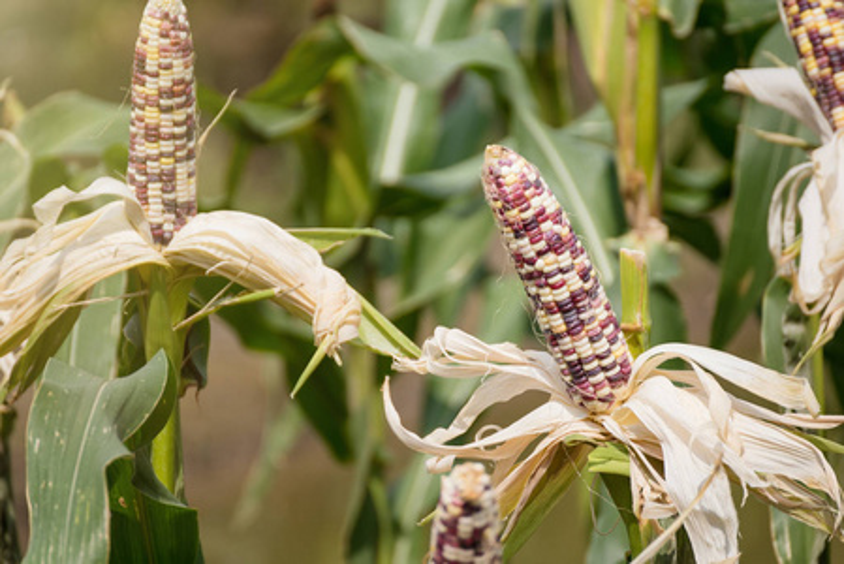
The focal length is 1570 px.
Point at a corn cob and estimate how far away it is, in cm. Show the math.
Pixel: (559, 281)
Edges: (497, 145), (613, 403)
Apparent size = √((613 − 497)² + (403 − 145)²) = 283 px
Physical size ≈ 15.3 cm
Depth = focal length × physical size / apparent size = 1570 × 15.3 / 283 = 84.9 cm
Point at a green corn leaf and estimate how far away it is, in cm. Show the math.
Pixel: (752, 202)
Edges: (722, 344), (779, 29)
Apparent size = √((779 − 722)² + (344 − 29)²) = 320 px
Physical size ≈ 26.3 cm
Depth = focal length × physical size / apparent size = 1570 × 26.3 / 320 = 129.0 cm
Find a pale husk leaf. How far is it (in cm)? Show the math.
Pixel: (271, 269)
Edges: (188, 222), (359, 320)
Apparent size = √((359 − 188)² + (320 − 222)²) = 197 px
Physical size ≈ 11.3 cm
Depth = focal length × physical size / apparent size = 1570 × 11.3 / 197 = 90.1 cm
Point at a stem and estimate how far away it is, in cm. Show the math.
Pixel: (173, 346)
Edges: (162, 267), (177, 497)
Apparent size = √((177 − 162)² + (497 − 267)²) = 230 px
Physical size ≈ 13.4 cm
Depth = focal length × physical size / apparent size = 1570 × 13.4 / 230 = 91.5 cm
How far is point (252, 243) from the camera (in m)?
0.90
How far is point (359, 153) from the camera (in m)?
1.67
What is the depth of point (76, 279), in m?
0.91
